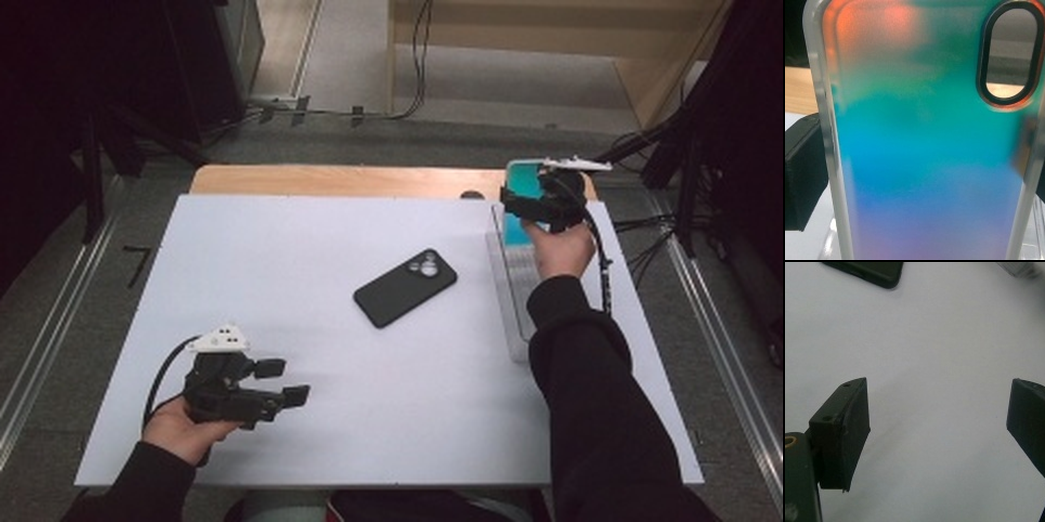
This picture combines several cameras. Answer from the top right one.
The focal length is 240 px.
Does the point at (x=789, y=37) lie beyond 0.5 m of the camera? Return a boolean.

true

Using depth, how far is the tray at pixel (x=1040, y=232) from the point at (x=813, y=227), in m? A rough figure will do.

0.17 m

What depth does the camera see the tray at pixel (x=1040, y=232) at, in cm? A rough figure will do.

17 cm

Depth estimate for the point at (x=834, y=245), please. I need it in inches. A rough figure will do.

7 in

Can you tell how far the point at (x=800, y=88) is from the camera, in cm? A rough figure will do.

32 cm

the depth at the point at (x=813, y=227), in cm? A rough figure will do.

19 cm

